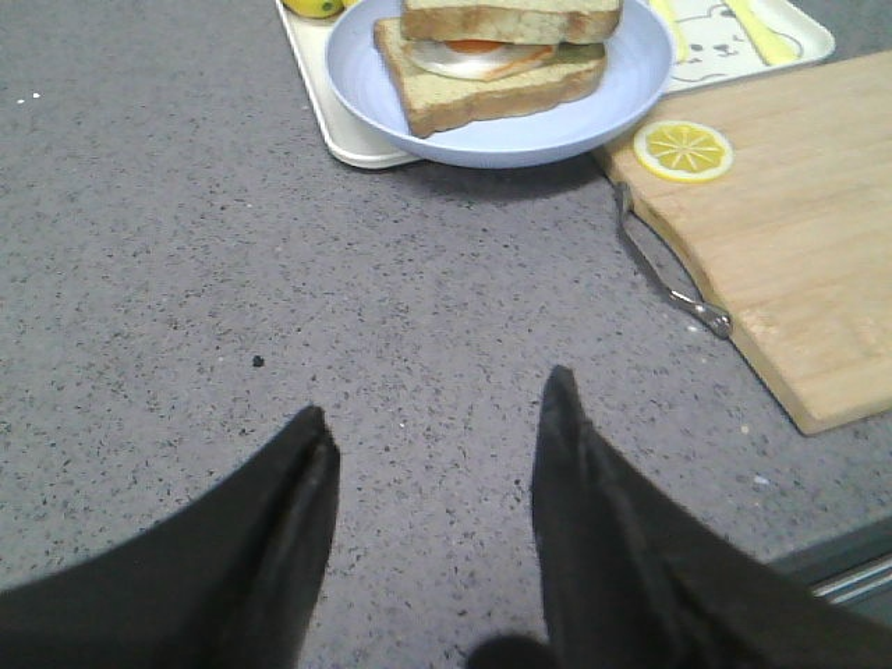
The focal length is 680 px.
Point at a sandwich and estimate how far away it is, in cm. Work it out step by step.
Position in the image: (466, 62)
Opposite edges: (388, 68), (604, 68)
Size in pixels = 604 - 388 = 216 px
True size ≈ 13.9 cm
Depth = focal length · true size / size in pixels = 680 · 13.9 / 216 = 43.8 cm
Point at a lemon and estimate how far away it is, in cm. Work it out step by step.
Position in the image: (689, 152)
Opposite edges: (634, 151), (732, 151)
Size in pixels = 732 - 634 = 98 px
True size ≈ 6.0 cm
Depth = focal length · true size / size in pixels = 680 · 6.0 / 98 = 41.6 cm
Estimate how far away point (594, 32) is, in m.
0.42
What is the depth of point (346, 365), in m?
0.34
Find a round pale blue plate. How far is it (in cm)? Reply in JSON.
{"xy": [595, 117], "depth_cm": 43.5}
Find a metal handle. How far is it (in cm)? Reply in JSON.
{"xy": [714, 317], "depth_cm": 34.5}
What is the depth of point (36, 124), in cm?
47.8
